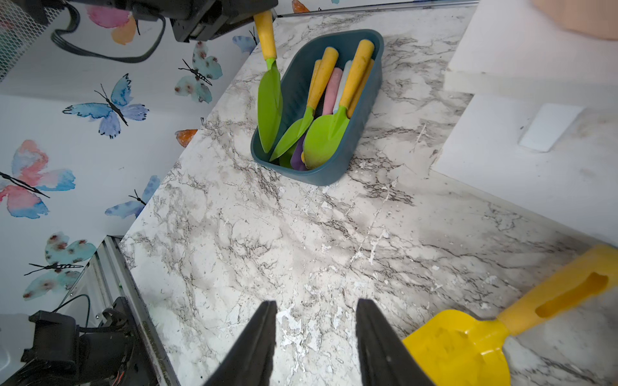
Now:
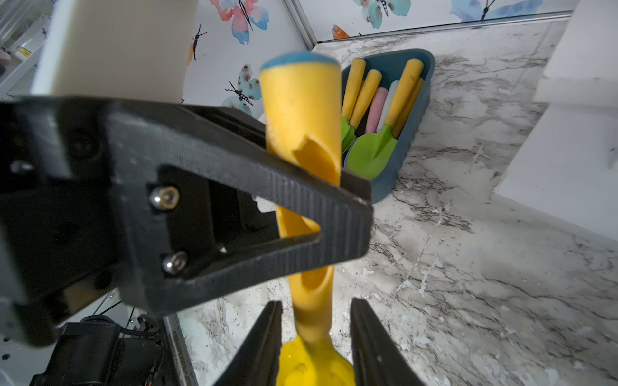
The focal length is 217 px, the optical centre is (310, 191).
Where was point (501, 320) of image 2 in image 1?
[432, 278]
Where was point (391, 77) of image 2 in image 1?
[345, 57]
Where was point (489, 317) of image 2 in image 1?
[423, 276]
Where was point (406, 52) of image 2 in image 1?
[359, 33]
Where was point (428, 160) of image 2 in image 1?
[379, 140]
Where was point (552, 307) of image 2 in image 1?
[469, 263]
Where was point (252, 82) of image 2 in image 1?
[209, 60]
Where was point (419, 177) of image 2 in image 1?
[371, 157]
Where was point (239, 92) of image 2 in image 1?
[195, 70]
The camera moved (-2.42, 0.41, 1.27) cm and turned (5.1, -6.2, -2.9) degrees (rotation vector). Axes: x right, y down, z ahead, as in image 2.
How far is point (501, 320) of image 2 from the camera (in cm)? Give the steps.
Match in image 1: (432, 278)
Lens distortion: small, but non-square pixels can throw off triangulation
Depth ≈ 20.0 cm
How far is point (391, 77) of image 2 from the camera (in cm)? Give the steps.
Match in image 1: (345, 57)
Lens distortion: small, but non-square pixels can throw off triangulation
Depth ≈ 37.7 cm
